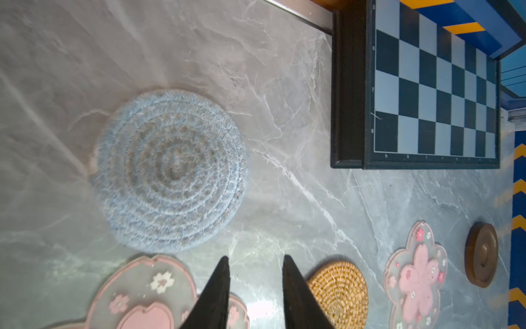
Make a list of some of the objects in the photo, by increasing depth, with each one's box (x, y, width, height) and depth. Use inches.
1. gray woven round coaster: [90, 90, 158, 163]; 5.2 in
2. pink flower coaster: [84, 255, 113, 74]; 5.2 in
3. pink flower coaster: [226, 293, 24, 36]; 6.2 in
4. black checkered chessboard box: [331, 0, 168, 169]; 7.6 in
5. woven rattan coaster: [308, 262, 60, 67]; 7.8 in
6. pink flower coaster: [384, 221, 63, 108]; 10.2 in

